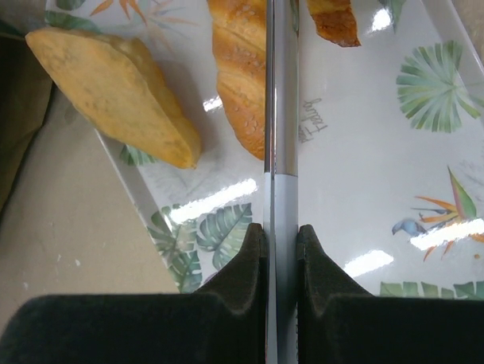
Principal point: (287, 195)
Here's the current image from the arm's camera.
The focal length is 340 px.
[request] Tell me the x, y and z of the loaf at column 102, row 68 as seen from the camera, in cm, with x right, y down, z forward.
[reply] (-14.0, -9.6, 25.6)
